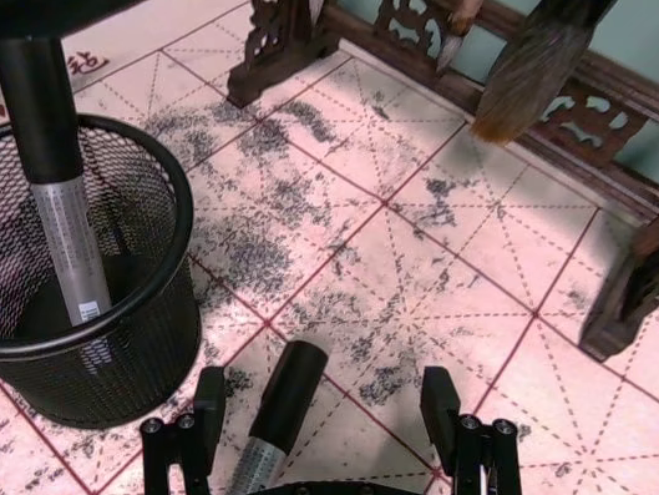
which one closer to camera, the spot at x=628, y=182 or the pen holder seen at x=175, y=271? The pen holder seen at x=175, y=271.
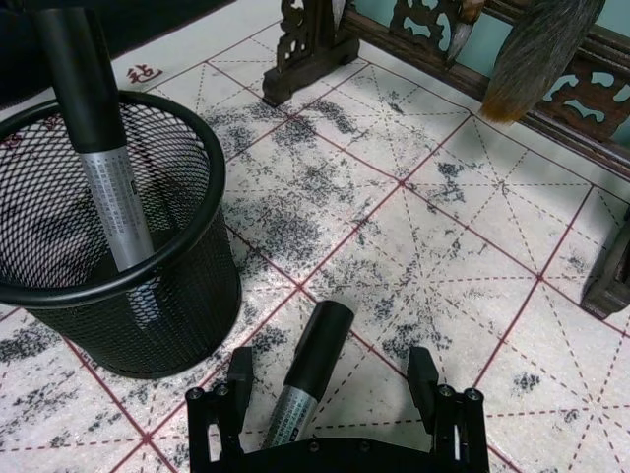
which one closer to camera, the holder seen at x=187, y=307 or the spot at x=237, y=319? The holder seen at x=187, y=307.
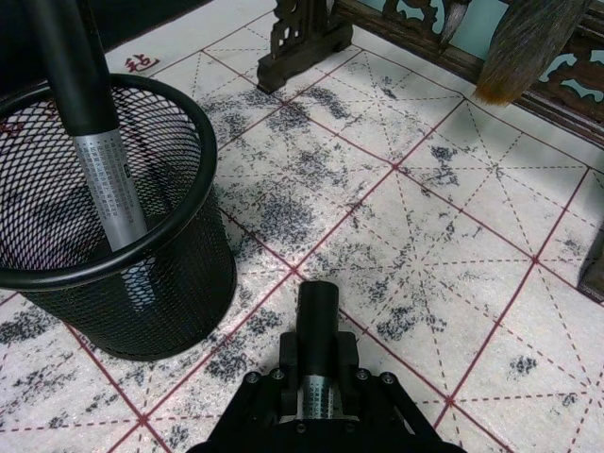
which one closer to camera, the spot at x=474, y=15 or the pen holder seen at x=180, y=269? The pen holder seen at x=180, y=269.
